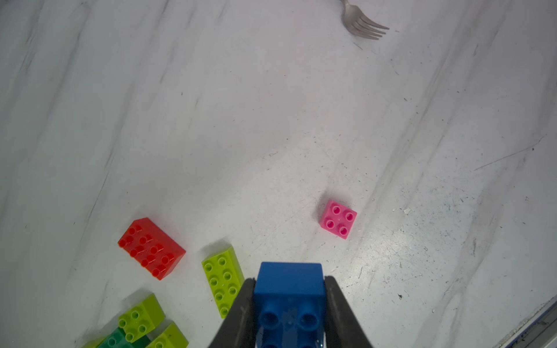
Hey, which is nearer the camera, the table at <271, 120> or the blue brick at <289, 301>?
the blue brick
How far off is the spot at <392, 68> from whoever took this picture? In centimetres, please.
23.7 centimetres
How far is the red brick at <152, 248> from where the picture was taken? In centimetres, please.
21.3 centimetres
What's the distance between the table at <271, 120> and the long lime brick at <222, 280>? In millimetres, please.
179 millimetres
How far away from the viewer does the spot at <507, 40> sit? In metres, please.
0.239 metres
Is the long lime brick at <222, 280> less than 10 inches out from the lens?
yes
